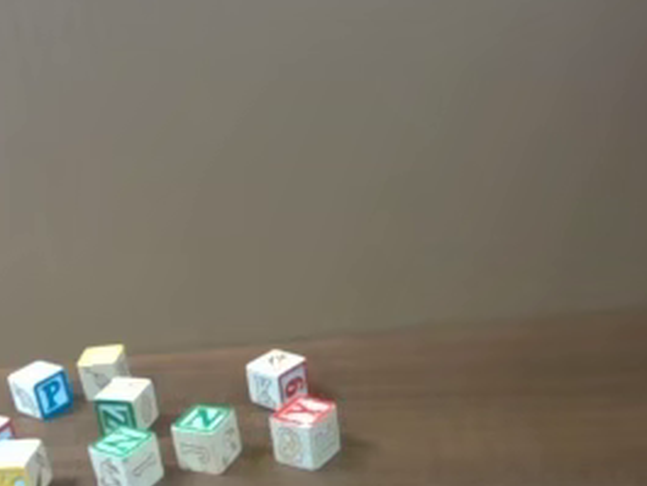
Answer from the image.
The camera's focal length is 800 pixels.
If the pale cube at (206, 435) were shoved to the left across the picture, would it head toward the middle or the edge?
the edge
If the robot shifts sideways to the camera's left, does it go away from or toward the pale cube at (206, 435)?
toward
